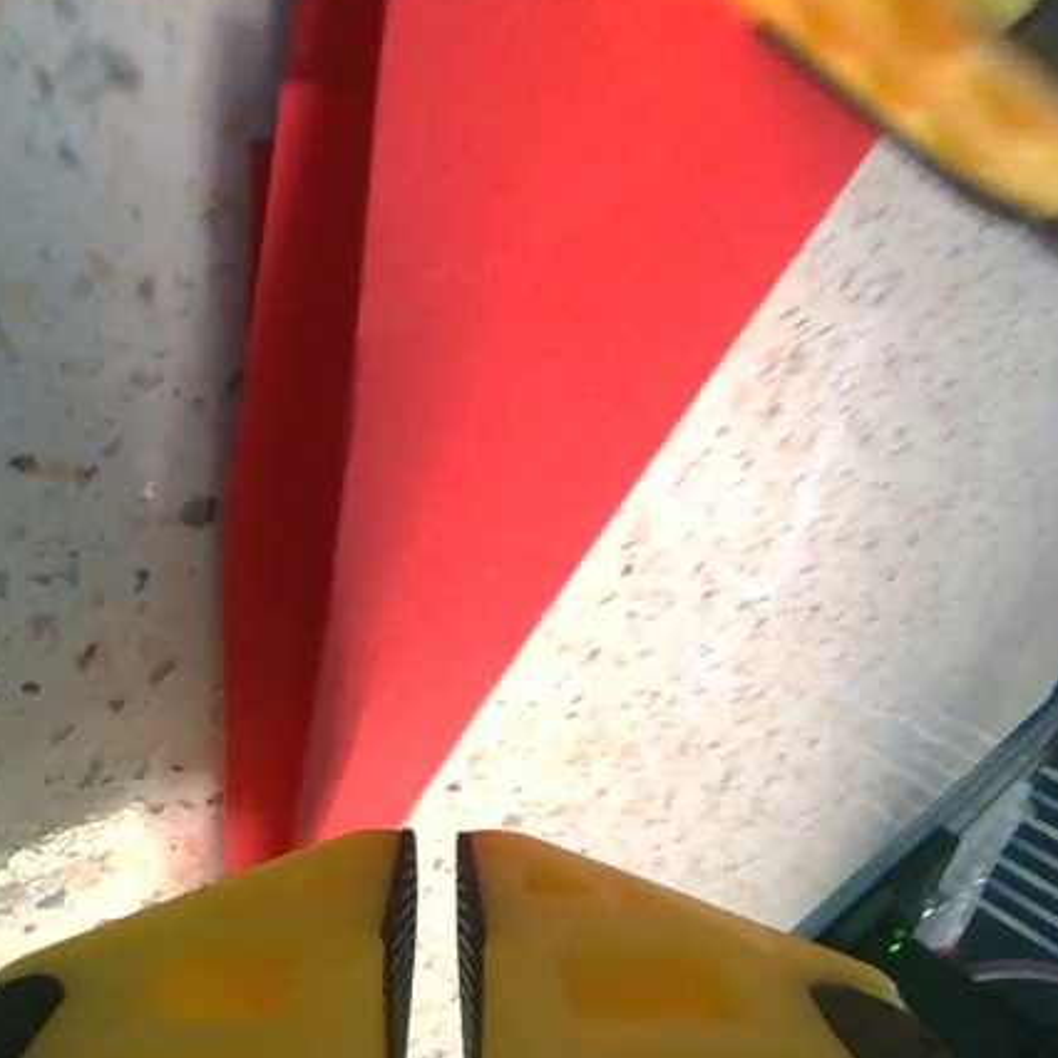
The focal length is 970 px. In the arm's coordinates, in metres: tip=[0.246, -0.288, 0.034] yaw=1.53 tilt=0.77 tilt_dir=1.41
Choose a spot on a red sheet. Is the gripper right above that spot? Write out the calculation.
Red sheet: pixel (602, 172)
Going straight down, the gripper lands at: (299, 754)
Error right in the image ≈ 0.044 m
Error up in the image ≈ 0.055 m
Image right, in the arm's axes = (cos(yaw), sin(yaw)) = (cos(1.53), sin(1.53)) = (0.041, 0.999)
Image up, in the arm's axes = (-sin(yaw), cos(yaw)) = (-0.999, 0.041)
Move = error right × image right + error up × image up = 0.044 × (0.041, 0.999) + 0.055 × (-0.999, 0.041) = (-0.053, 0.046) m
Target = tip + move = (0.246, -0.288) + (-0.053, 0.046) = (0.193, -0.242) m
Distance to move = √((-0.053)² + 0.046²) = 0.070 m
Lined up (within 0.02 m)? 0.070 ≥ 0.02, so no
